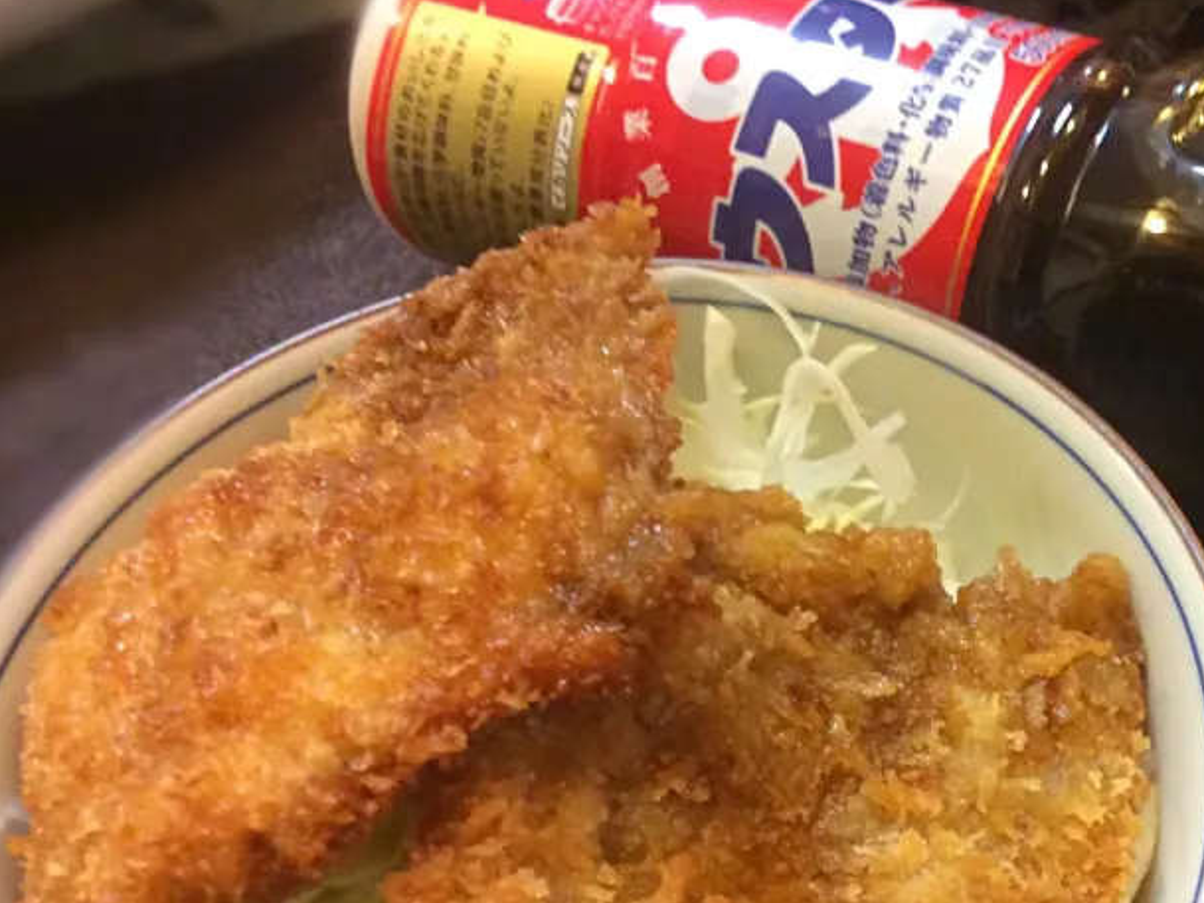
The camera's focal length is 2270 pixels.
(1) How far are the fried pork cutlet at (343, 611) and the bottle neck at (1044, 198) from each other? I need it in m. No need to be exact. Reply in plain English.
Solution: Measured point to point, the fried pork cutlet at (343, 611) and the bottle neck at (1044, 198) are 0.11 m apart.
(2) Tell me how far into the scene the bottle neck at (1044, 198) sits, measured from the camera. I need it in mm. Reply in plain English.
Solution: From the lens, the bottle neck at (1044, 198) is about 285 mm away.
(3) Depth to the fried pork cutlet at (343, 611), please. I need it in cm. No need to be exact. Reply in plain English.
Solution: The depth of the fried pork cutlet at (343, 611) is 23 cm.
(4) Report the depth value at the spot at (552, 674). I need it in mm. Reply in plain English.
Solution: The camera sees the spot at (552, 674) at a depth of 223 mm.
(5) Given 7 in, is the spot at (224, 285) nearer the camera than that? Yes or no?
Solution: no
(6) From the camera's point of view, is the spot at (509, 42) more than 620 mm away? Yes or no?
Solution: no
